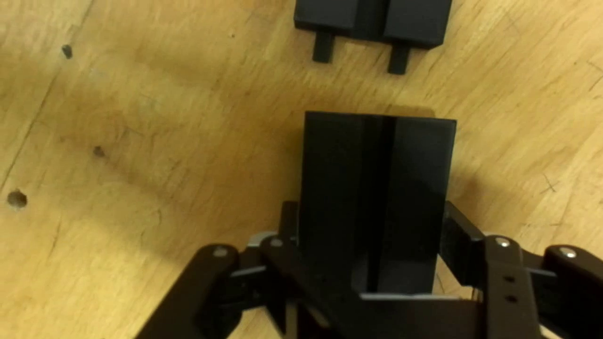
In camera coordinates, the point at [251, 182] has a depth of 0.17 m.
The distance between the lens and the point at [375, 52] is 0.16 m.
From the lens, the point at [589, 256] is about 0.11 m away.
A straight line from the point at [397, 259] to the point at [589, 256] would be 0.07 m long.
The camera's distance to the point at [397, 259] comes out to 0.16 m.
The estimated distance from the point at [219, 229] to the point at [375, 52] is 0.11 m.
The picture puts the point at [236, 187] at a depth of 0.17 m.
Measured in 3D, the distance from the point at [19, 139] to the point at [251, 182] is 0.11 m.
